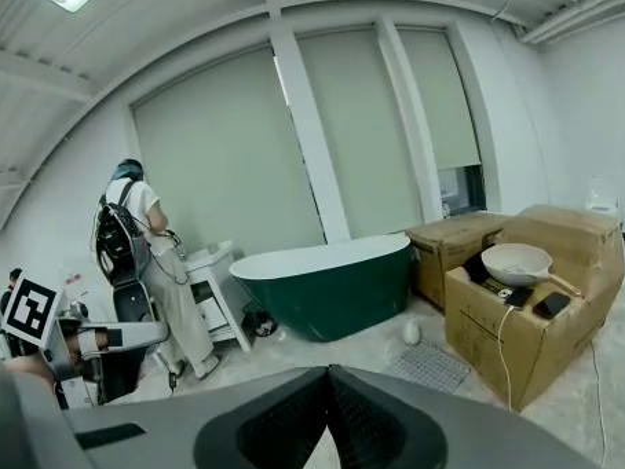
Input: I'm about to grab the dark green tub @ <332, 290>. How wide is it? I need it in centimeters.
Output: It measures about 98.9 centimeters.
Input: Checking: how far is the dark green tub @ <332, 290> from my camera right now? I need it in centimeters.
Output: 122.1 centimeters or so.
